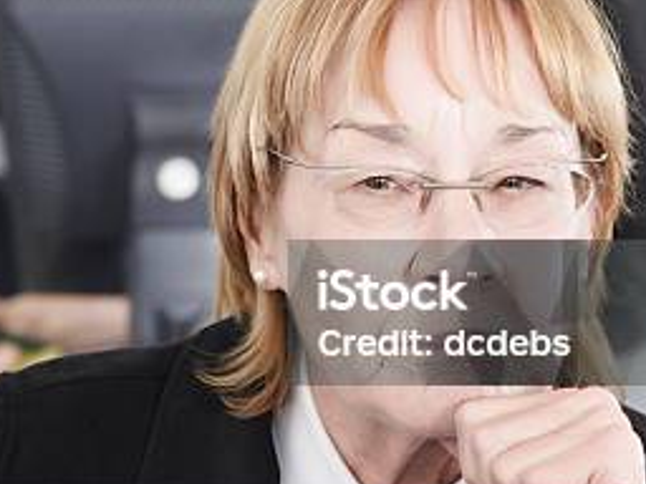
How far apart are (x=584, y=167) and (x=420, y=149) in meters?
0.08

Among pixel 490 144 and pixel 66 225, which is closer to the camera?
pixel 490 144

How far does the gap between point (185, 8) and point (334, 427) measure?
87 centimetres

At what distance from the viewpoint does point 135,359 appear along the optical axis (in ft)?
4.00

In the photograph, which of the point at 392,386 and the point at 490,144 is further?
the point at 490,144

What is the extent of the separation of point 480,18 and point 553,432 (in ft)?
1.10

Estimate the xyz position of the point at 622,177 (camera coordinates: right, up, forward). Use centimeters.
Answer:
(15, 3, 112)

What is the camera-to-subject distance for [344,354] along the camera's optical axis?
782mm

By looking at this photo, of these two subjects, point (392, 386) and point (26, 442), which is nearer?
point (392, 386)

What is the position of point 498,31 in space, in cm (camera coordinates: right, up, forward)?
(9, 11, 115)

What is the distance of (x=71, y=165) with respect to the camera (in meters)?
1.99

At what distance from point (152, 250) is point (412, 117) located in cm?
84

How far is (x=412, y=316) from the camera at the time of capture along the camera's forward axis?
29.7 inches

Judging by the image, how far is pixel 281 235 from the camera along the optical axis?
1140 millimetres

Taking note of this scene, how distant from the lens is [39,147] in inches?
78.8

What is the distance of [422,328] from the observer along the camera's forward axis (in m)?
0.76

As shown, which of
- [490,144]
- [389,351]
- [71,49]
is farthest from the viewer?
[71,49]

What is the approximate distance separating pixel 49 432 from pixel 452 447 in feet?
1.11

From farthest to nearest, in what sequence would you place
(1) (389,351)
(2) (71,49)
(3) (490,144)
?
(2) (71,49) > (3) (490,144) > (1) (389,351)

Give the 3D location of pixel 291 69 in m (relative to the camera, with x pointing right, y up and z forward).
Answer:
(-0.02, 0.09, 1.15)

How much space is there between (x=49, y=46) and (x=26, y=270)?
0.79ft

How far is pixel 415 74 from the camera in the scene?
113 centimetres

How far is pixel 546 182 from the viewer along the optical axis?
105 cm
